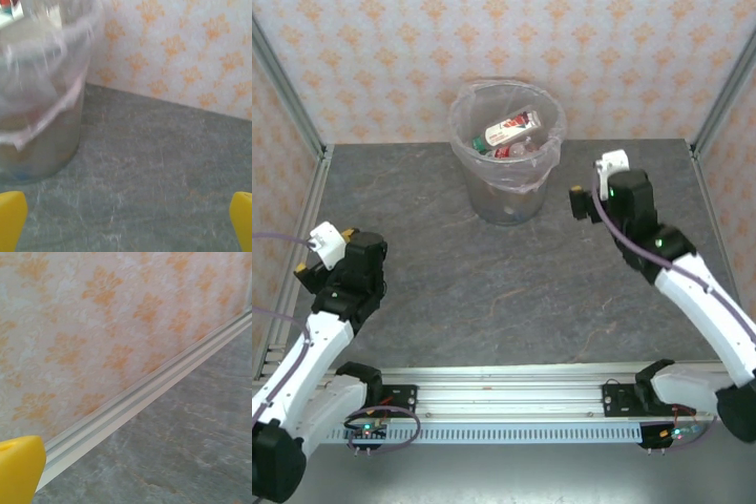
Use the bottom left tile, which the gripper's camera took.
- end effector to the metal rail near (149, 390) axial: 26.7 centimetres.
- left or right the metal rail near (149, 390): Left.
